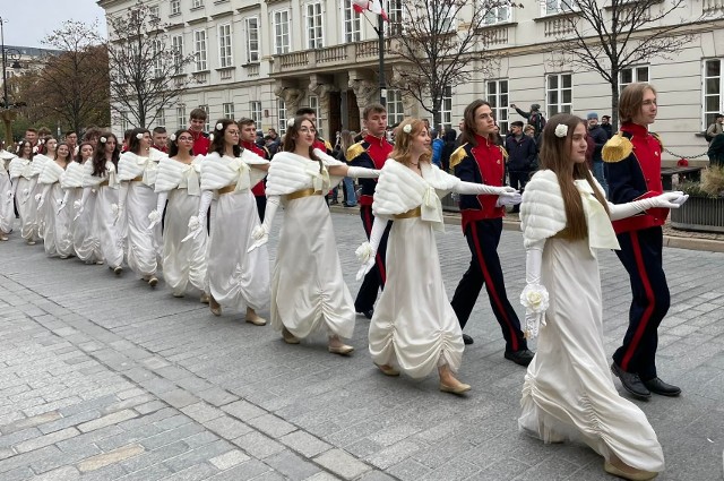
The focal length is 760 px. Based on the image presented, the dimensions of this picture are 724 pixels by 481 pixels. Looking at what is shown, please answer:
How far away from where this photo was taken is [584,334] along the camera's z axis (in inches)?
163

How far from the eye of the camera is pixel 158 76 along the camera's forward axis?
36.7m

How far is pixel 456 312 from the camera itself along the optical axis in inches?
248

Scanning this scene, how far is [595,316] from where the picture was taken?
424 centimetres

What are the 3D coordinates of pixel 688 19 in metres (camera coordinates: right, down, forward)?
(8.86, -5.99, 20.67)

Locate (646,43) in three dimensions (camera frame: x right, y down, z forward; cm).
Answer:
(760, -526, 2034)

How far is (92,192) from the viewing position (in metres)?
11.8

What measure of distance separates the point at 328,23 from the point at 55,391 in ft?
96.7

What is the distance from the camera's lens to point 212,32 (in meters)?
40.1

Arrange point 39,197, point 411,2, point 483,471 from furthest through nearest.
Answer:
point 411,2
point 39,197
point 483,471

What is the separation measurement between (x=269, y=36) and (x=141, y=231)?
1106 inches

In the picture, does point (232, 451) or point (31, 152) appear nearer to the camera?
point (232, 451)

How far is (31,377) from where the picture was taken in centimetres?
614

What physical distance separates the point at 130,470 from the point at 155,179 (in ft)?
18.9

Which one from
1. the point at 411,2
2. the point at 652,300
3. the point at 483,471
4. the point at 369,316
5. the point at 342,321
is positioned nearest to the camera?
the point at 483,471

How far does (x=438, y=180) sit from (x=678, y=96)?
59.9 feet

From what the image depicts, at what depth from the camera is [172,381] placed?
5.87m

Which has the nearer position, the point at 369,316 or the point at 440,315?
the point at 440,315

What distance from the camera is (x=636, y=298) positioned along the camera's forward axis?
16.7 ft

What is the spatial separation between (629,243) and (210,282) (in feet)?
15.0

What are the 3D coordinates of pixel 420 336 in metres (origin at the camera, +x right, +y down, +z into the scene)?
(0.41, 0.67, 5.34)

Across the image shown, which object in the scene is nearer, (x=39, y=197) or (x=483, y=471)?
(x=483, y=471)

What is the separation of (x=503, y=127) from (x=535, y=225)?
2288 centimetres
